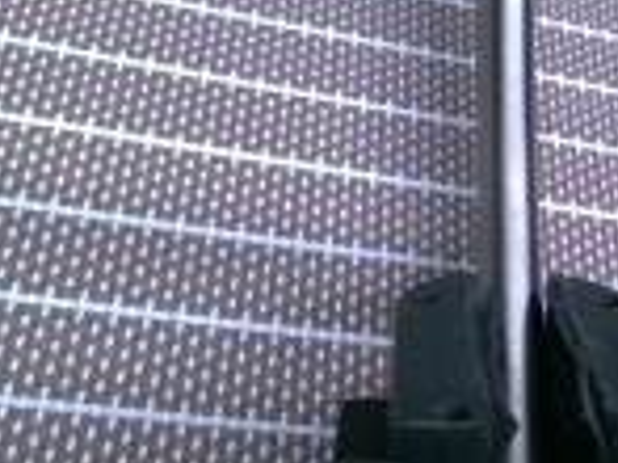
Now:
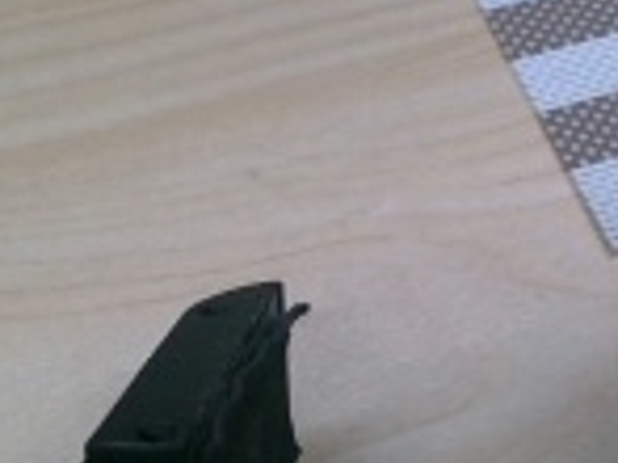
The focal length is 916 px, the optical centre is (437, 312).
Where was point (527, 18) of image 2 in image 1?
out of view
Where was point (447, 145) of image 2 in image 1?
out of view
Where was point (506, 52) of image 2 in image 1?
out of view
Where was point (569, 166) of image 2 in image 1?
out of view
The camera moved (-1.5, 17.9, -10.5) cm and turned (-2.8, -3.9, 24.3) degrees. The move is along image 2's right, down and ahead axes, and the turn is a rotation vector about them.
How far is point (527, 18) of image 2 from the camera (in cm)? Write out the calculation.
Match in image 1: out of view, so can't triangulate
Depth by eye: about 14.7 cm
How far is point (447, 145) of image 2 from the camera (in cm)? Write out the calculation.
Match in image 1: out of view, so can't triangulate
Depth by eye: about 13.5 cm
